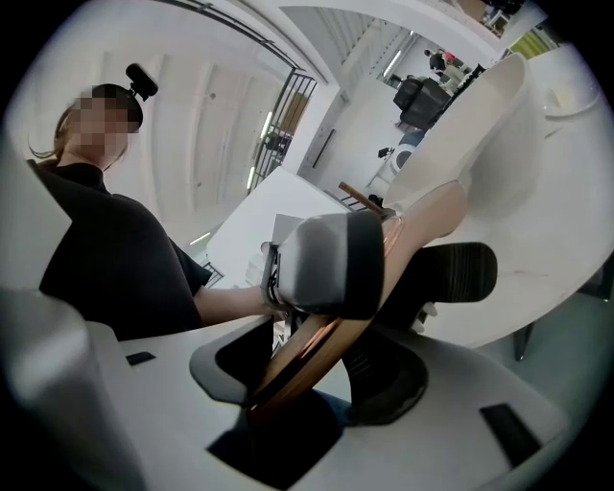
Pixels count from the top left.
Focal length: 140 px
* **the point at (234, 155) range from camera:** 5.28 m
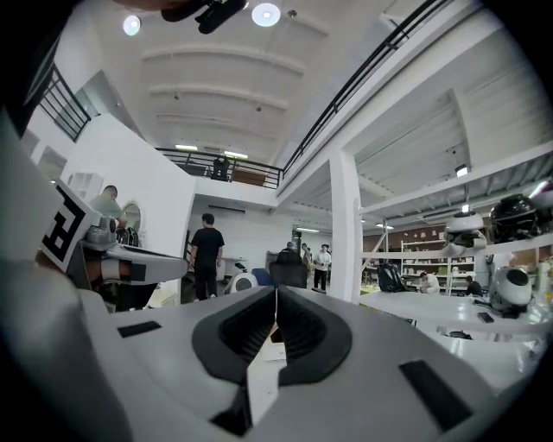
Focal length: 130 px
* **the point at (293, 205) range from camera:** 3.78 m
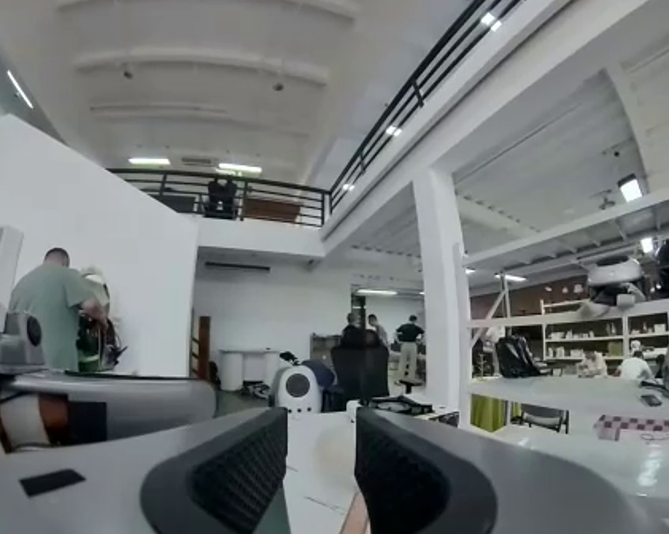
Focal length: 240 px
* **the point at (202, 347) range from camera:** 2.90 m
